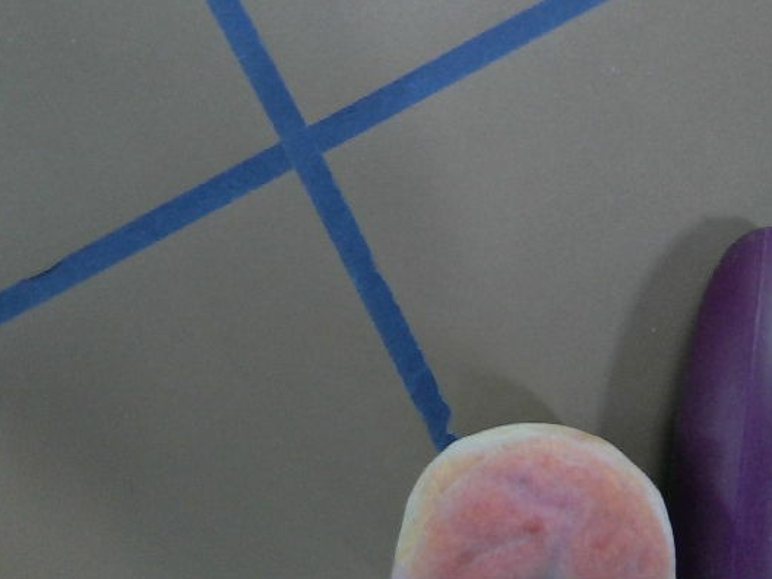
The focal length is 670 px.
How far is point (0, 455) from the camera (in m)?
0.225
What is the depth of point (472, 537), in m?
0.157
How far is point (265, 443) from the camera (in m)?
0.221
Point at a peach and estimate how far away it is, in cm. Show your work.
Pixel: (528, 506)
Opposite edges: (405, 508), (664, 508)
Size in pixels = 664 − 405 = 259 px
Physical size ≈ 6.5 cm
Depth = focal length × physical size ÷ size in pixels = 670 × 6.5 ÷ 259 = 16.8 cm
